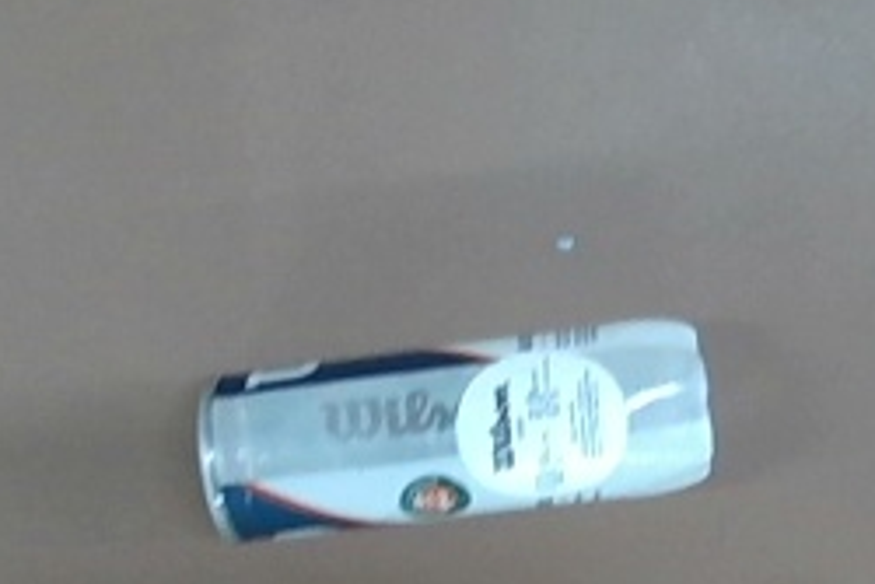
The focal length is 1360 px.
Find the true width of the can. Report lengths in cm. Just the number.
7.0
